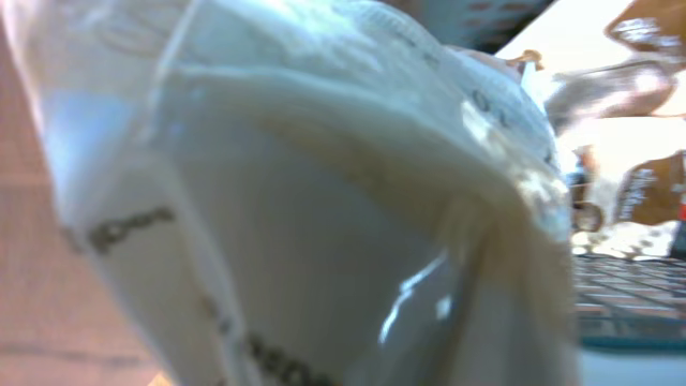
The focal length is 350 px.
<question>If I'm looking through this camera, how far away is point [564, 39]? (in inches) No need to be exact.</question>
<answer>11 in</answer>
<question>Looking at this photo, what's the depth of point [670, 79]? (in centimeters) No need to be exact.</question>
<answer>26 cm</answer>
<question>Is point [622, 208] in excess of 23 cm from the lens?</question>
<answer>yes</answer>
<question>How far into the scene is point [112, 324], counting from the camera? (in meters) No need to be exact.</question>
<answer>0.39 m</answer>
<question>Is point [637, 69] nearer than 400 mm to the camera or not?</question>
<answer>yes</answer>
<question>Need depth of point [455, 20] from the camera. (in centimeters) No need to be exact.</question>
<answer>33 cm</answer>
